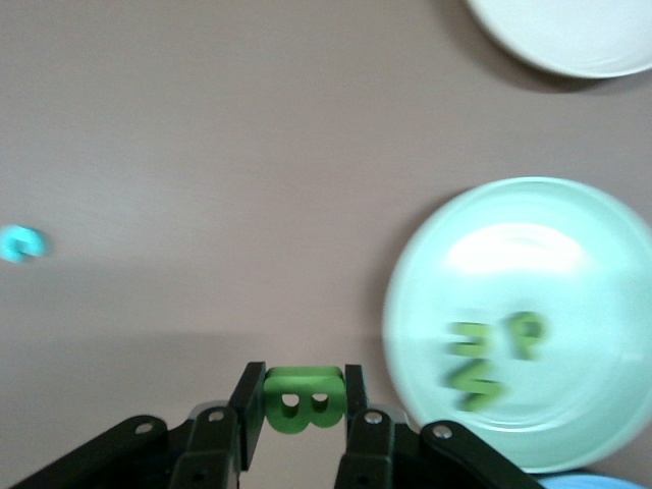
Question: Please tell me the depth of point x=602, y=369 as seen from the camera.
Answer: 0.276 m.

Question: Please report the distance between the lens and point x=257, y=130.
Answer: 0.276 m.

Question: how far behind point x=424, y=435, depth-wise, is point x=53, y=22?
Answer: 0.161 m.

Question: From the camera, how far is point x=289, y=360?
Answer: 0.278 m.

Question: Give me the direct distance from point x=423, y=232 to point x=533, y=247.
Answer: 0.078 m.

